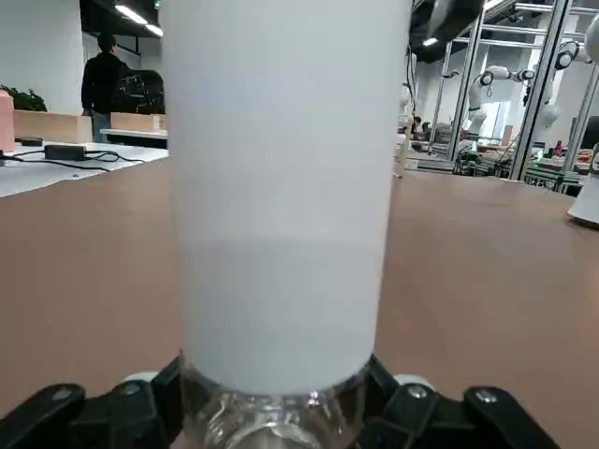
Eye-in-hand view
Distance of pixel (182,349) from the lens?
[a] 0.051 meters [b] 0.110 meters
[b]
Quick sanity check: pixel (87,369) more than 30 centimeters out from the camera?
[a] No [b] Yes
[a]
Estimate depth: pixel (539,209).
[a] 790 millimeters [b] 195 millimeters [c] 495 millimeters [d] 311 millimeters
[a]
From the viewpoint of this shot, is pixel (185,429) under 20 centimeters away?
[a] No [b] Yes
[b]
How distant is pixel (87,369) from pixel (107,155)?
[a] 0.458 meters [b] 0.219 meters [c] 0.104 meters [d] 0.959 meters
[d]
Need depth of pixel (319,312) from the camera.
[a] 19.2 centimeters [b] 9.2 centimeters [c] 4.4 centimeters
[b]
